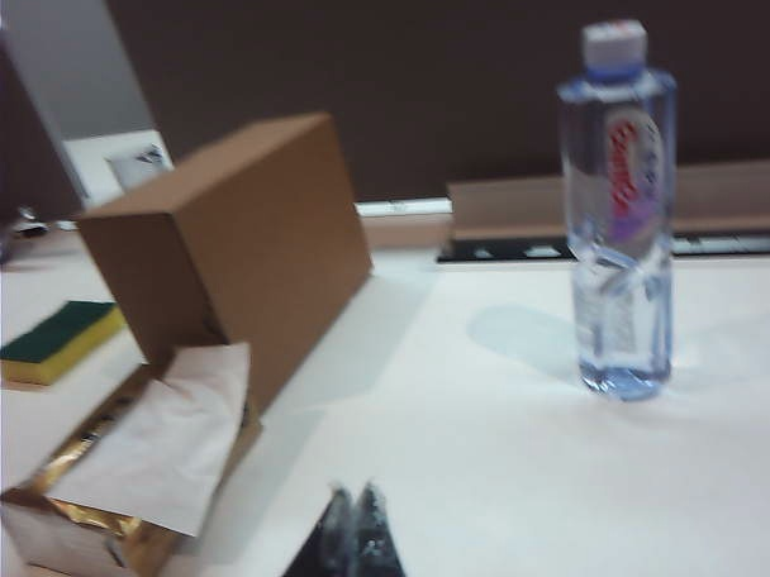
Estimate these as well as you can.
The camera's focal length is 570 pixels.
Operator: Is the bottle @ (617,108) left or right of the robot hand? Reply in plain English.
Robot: Right, as far as I can tell.
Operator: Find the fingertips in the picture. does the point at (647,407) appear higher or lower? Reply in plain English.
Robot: The point at (647,407) is higher in the picture.
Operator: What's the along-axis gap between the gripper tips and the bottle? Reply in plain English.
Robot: Around 0.248 m forward.
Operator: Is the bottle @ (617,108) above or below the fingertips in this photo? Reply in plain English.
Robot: The bottle @ (617,108) appears above the fingertips in the photo.
